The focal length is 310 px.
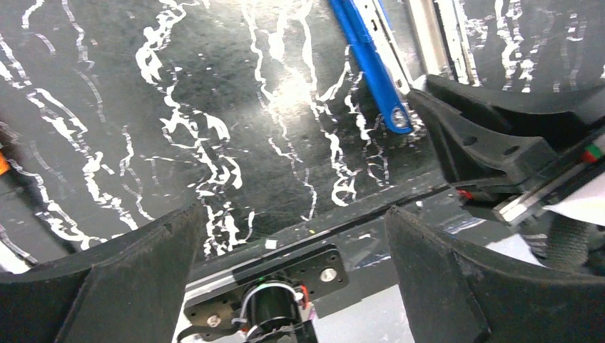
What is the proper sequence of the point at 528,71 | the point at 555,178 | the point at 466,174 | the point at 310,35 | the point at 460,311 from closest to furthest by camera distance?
the point at 460,311 → the point at 555,178 → the point at 466,174 → the point at 310,35 → the point at 528,71

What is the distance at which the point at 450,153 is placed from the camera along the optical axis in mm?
209

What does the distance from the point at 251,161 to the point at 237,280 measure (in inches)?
6.10

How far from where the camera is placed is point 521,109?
167 millimetres

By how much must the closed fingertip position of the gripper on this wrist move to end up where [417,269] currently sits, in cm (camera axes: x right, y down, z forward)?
(4.6, 1.6, -3.9)

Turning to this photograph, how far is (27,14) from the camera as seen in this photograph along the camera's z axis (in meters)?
0.221

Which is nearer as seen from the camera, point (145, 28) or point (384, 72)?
point (145, 28)

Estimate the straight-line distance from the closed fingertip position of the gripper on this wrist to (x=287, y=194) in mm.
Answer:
181

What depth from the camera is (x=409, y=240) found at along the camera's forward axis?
0.391ft

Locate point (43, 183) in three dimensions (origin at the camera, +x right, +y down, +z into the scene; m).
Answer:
(-0.227, 0.008, 0.273)

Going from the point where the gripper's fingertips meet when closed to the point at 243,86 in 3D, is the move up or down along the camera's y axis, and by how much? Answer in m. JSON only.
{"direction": "up", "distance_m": 0.095}

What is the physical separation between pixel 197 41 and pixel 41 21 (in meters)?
0.110

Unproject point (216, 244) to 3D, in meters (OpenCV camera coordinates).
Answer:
(-0.088, 0.077, 0.339)

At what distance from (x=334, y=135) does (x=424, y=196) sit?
148mm

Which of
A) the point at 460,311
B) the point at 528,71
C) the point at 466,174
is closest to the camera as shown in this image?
the point at 460,311

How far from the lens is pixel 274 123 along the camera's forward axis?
294 mm

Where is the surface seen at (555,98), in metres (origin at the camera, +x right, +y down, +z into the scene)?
(0.133, -0.039, 0.156)

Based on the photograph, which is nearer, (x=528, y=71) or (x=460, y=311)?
(x=460, y=311)

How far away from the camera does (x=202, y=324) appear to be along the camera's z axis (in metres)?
0.380

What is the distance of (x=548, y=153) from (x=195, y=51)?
24.8cm

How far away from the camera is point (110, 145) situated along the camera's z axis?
271 millimetres

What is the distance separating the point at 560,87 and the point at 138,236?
44.5cm

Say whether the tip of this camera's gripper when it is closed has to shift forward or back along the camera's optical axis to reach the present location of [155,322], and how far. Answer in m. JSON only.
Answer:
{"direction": "back", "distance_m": 0.046}

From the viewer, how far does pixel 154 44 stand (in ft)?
0.807

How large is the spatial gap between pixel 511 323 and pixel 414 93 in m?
0.195

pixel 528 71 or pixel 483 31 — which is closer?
pixel 483 31

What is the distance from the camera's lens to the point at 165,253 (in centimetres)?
11.1
